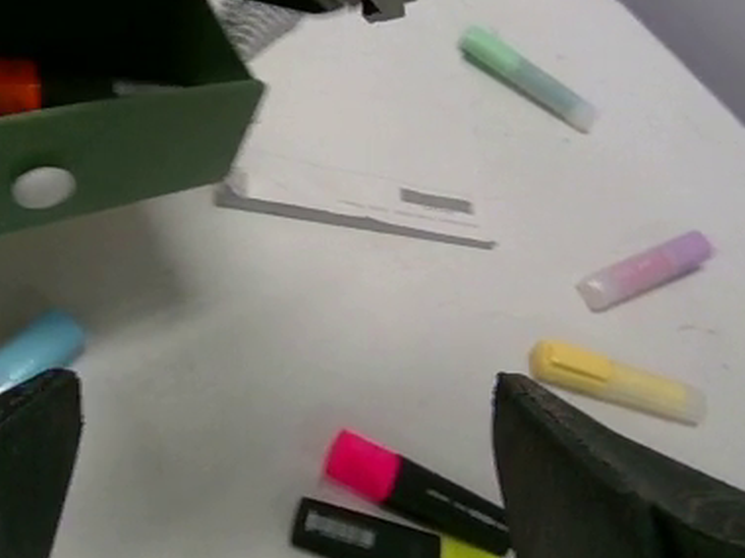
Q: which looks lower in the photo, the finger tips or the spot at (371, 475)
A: The spot at (371, 475).
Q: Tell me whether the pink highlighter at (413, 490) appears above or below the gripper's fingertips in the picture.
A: Below.
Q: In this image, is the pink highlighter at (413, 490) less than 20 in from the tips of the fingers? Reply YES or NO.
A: YES.
